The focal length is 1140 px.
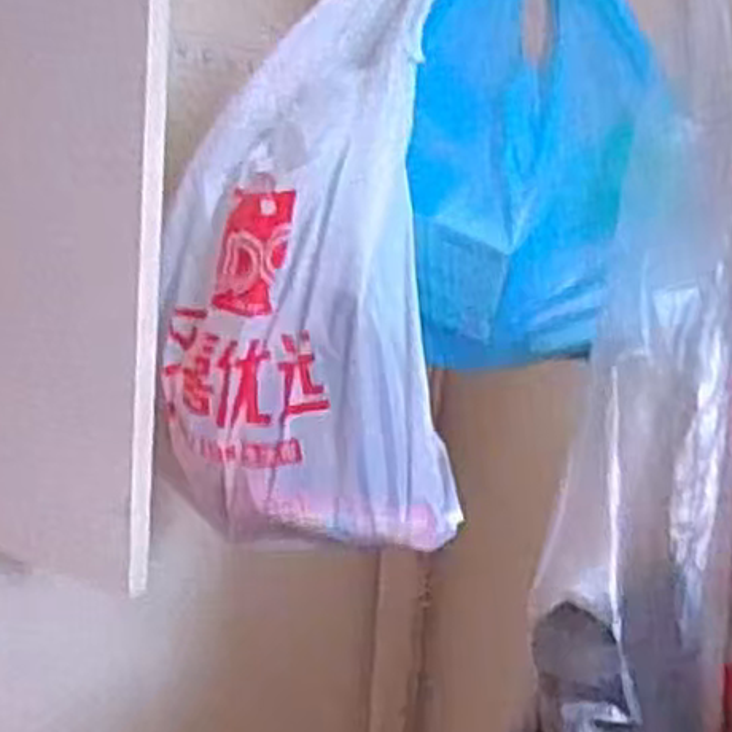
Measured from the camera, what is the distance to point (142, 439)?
2.541ft

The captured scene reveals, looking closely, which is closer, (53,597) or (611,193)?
(611,193)

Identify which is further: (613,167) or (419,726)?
(419,726)

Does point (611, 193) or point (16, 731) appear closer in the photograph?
point (611, 193)

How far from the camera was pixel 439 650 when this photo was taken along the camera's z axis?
1519 mm

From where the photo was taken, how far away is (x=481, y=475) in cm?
149.4

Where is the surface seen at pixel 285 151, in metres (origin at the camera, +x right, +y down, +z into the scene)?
(-0.048, -0.128, 0.703)

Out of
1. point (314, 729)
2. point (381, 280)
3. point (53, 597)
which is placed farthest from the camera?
point (314, 729)

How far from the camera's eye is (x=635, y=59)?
738 millimetres

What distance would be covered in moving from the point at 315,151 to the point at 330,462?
186 millimetres

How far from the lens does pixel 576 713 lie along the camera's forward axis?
2.027ft

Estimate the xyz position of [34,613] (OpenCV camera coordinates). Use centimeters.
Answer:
(-30.6, 22.8, 104.4)

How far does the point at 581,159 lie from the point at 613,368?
0.456 ft

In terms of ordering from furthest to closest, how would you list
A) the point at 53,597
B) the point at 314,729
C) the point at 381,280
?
the point at 314,729, the point at 53,597, the point at 381,280

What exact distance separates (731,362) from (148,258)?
0.38 metres

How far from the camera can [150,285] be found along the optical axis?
2.508 ft

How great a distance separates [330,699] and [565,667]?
824mm

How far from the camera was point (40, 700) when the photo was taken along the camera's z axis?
1083 millimetres

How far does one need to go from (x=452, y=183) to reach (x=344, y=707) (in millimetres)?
902

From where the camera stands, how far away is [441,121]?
713 millimetres

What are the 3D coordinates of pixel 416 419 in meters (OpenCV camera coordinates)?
(0.030, 0.032, 0.681)

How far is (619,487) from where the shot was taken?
0.63 m

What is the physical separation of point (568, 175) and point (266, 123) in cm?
19.3
